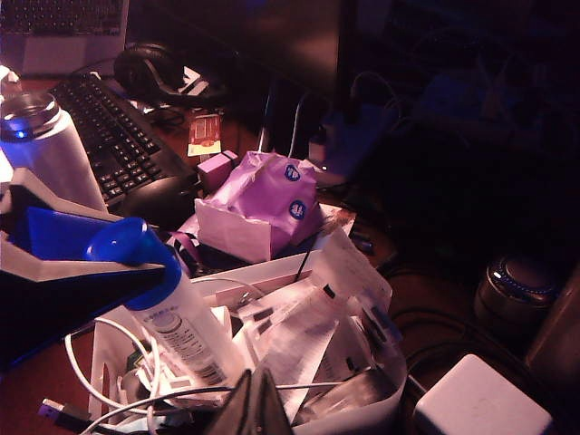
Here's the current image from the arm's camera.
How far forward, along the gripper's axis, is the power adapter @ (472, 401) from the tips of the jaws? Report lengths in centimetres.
roughly 14.9 centimetres
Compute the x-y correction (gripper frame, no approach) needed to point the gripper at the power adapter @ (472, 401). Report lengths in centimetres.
right 15.0 centimetres; down 22.2 centimetres
